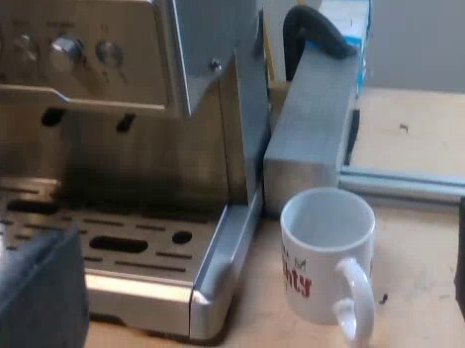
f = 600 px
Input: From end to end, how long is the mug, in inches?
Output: 4.6
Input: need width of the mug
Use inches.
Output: 3.0
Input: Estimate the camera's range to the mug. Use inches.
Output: 22.4
